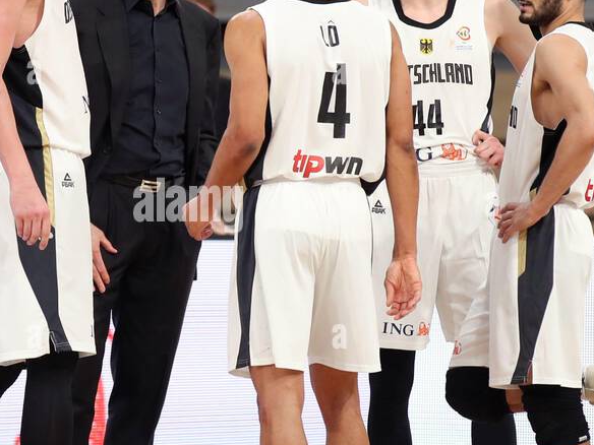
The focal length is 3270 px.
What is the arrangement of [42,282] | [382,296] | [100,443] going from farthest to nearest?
1. [100,443]
2. [382,296]
3. [42,282]

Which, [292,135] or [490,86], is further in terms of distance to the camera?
[490,86]

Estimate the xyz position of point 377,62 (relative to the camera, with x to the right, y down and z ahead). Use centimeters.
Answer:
(22, -45, 912)

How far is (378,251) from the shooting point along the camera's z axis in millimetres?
10287

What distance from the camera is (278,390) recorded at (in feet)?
29.2

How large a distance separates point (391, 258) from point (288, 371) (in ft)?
4.48

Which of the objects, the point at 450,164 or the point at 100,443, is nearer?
the point at 450,164

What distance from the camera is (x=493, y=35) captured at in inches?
432

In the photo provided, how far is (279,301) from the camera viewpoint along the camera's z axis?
8.86 meters

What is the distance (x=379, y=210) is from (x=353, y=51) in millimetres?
1477

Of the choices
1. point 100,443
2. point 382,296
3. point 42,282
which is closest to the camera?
point 42,282

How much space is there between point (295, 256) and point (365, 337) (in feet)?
1.07

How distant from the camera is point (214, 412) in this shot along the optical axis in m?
13.7

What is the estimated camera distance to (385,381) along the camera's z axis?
10456 millimetres

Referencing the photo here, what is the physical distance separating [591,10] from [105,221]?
1107 cm

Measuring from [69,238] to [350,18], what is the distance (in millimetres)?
1012

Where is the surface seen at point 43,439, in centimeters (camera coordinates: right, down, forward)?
(-68, 58, 877)

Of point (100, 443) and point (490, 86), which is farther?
point (100, 443)

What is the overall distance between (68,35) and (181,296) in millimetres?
1302

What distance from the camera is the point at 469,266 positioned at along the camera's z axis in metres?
10.6

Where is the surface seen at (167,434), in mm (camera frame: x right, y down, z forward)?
(-535, 875, 13474)

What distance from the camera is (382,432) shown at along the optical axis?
10.4m

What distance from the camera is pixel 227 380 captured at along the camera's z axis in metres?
13.9
